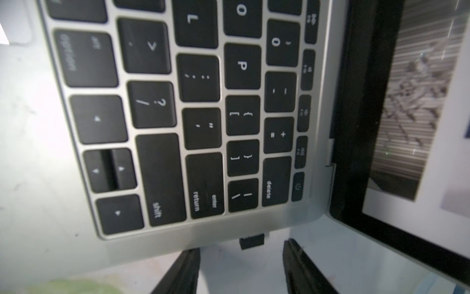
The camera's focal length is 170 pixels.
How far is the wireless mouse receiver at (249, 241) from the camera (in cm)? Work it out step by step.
True size ~ 1.5 cm
Endpoints: (240, 244), (264, 239)
Size in the image = sqrt((264 - 240)**2 + (244 - 239)**2) = 25 px
Depth = focal length * true size / size in the image = 170 * 1.5 / 25 = 10.2 cm
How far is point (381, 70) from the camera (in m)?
0.07
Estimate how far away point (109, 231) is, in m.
0.07
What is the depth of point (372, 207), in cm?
8.4
